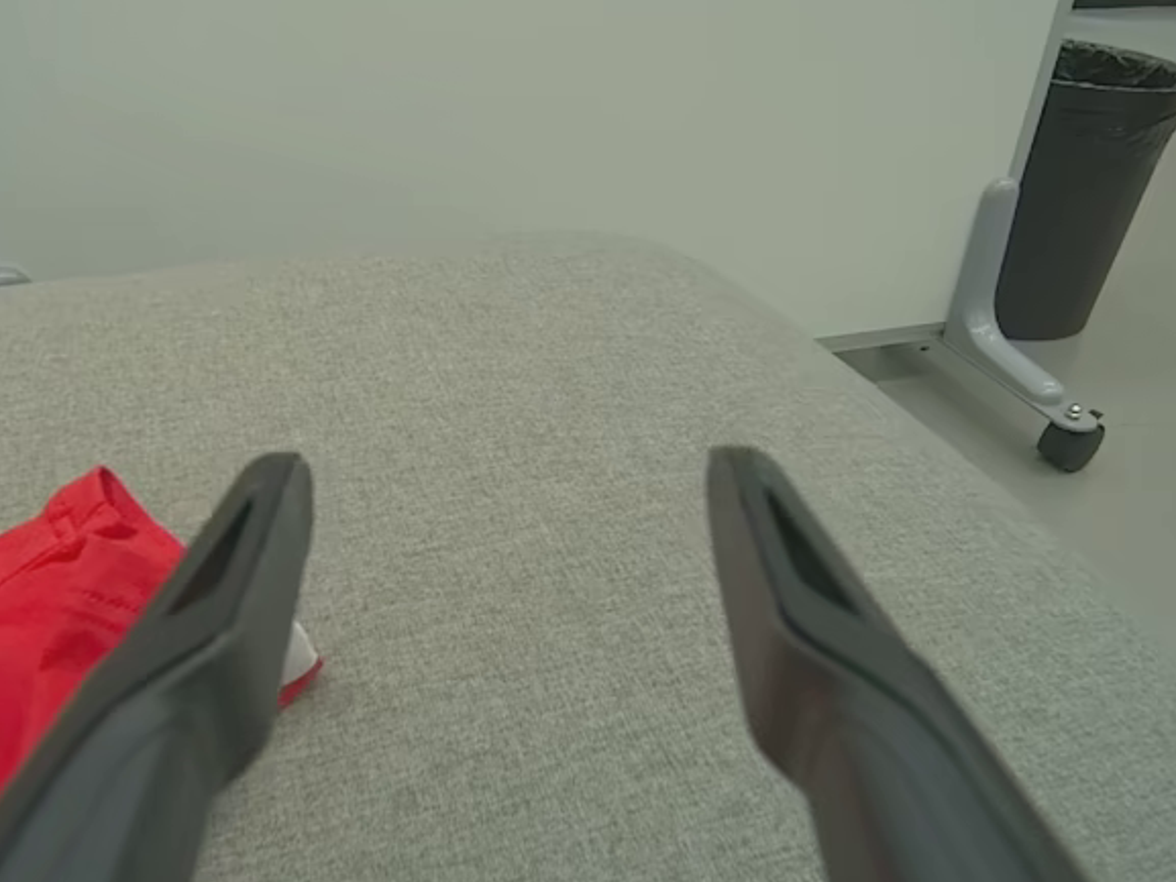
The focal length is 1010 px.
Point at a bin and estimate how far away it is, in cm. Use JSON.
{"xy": [1119, 94], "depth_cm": 104.6}
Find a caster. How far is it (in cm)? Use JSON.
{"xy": [1066, 447], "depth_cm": 98.9}
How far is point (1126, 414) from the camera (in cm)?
114.1
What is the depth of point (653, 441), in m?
0.35
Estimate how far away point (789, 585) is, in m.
0.09
